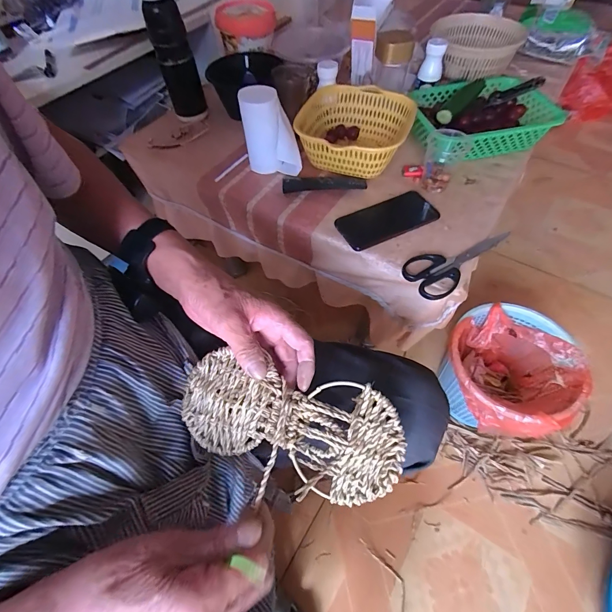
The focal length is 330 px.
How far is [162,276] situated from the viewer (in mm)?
328

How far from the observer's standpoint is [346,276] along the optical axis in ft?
1.88

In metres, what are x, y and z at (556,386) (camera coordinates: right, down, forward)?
(0.500, 0.162, 0.654)

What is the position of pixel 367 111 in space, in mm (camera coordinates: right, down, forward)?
(119, -383, 651)

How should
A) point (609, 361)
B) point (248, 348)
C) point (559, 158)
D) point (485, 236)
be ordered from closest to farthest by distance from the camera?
point (248, 348), point (485, 236), point (609, 361), point (559, 158)

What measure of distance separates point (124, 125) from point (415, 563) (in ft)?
3.91

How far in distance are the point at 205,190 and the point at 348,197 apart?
0.26 meters

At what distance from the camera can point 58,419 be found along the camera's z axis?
23.5 cm

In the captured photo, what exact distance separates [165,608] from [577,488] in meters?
0.86

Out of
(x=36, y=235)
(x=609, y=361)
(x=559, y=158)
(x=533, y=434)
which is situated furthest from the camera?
(x=559, y=158)

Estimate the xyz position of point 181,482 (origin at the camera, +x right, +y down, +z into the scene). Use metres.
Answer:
(-0.122, 0.172, 0.312)

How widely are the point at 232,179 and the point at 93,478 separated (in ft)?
1.70

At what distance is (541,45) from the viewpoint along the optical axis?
79.7cm

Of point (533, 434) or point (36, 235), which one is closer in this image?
point (36, 235)

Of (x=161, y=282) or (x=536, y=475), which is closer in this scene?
(x=161, y=282)

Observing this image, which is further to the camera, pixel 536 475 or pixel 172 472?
pixel 536 475

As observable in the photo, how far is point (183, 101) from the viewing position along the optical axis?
74.4cm

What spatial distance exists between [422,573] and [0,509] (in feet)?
2.36

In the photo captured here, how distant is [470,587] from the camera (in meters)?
0.62

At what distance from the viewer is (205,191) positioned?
610 millimetres

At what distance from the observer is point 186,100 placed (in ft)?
2.44

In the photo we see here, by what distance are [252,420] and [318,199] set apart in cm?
40.3

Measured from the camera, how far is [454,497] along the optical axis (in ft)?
2.29
